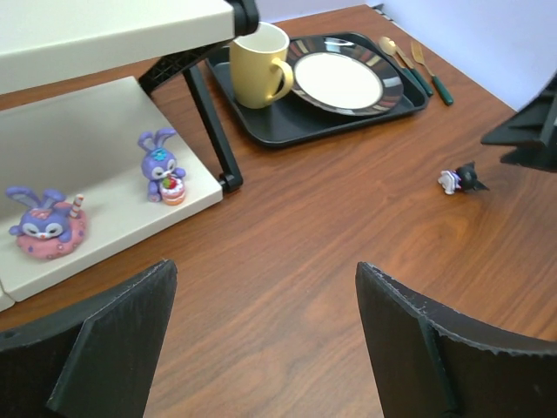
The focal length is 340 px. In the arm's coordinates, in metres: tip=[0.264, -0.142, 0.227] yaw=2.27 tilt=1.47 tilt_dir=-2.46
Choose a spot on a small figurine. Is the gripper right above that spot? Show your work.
Small figurine: at (463, 178)
Spot straight below the gripper: (242, 369)
Gap right in the picture ≈ 0.296 m
Gap up in the picture ≈ 0.251 m
Picture right, in the arm's axes = (cos(yaw), sin(yaw)) = (cos(2.27), sin(2.27)) = (-0.644, 0.765)
Picture up, in the arm's axes = (-sin(yaw), cos(yaw)) = (-0.765, -0.644)
Move = gap right × picture right + gap up × picture up = 0.296 × (-0.644, 0.765) + 0.251 × (-0.765, -0.644) = (-0.383, 0.065) m
Target = tip + move = (0.264, -0.142) + (-0.383, 0.065) = (-0.119, -0.077) m
Distance to move = √((-0.383)² + 0.065²) = 0.388 m
Lined up (within 0.02 m)? 0.388 ≥ 0.02, so no
